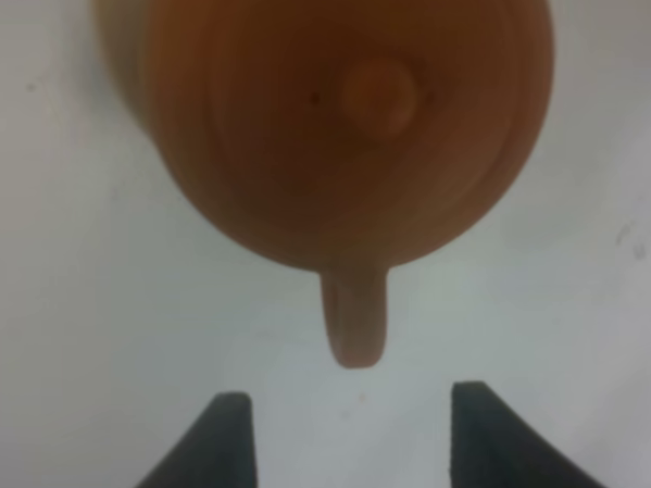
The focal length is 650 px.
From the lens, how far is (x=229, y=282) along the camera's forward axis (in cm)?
19.8

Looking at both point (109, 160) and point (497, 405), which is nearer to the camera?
point (497, 405)

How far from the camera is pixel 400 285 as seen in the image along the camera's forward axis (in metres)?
0.207

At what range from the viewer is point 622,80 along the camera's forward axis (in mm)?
187

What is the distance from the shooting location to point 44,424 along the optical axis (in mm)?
213

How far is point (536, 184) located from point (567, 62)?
3.6cm

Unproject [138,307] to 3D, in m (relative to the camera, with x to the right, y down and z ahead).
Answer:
(-0.057, 0.019, 0.198)

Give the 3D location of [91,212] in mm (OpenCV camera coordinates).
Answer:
(-65, -9, 182)

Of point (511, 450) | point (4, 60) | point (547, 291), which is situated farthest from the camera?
point (547, 291)

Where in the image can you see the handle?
[354,321]

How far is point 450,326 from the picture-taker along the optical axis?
0.218 m

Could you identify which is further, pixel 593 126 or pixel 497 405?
pixel 593 126

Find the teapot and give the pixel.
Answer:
(341, 128)

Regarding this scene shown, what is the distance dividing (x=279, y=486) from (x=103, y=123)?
14.5 cm

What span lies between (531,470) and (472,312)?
0.440ft

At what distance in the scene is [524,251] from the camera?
20.9 cm

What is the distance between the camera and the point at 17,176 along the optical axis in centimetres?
17.4

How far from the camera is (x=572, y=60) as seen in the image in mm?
182
